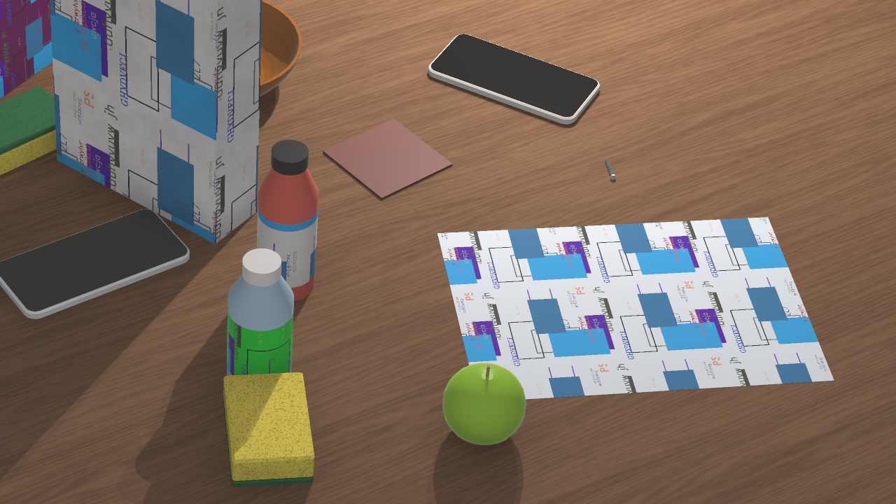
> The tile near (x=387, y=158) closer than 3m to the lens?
yes
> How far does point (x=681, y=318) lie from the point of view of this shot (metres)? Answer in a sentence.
That's 1.99m.
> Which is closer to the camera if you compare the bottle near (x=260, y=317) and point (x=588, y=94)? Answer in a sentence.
The closer one is the bottle near (x=260, y=317).
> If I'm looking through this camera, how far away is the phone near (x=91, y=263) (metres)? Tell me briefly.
1.98m, roughly.
